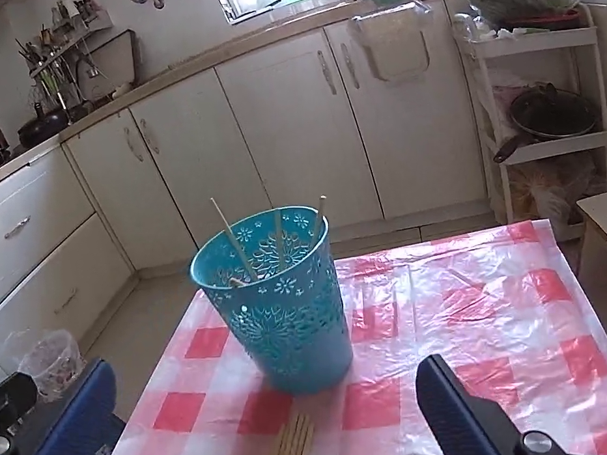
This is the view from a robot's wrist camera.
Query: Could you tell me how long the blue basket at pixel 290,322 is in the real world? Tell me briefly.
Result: Approximately 18.7 cm.
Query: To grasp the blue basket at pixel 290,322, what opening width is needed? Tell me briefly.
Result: Approximately 11.0 cm.
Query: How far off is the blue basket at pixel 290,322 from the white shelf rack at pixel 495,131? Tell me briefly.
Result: Close to 84.4 cm.
